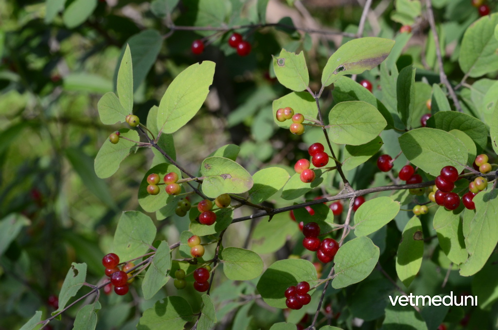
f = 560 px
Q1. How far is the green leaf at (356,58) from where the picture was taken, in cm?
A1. 25.5 cm

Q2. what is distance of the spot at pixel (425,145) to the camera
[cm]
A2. 25.7 cm

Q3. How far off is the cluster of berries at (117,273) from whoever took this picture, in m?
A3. 0.264 m

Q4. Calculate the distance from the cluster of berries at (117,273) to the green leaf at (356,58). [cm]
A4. 14.9 cm

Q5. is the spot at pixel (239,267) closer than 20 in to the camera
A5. yep

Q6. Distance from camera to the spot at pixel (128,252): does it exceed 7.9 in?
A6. yep

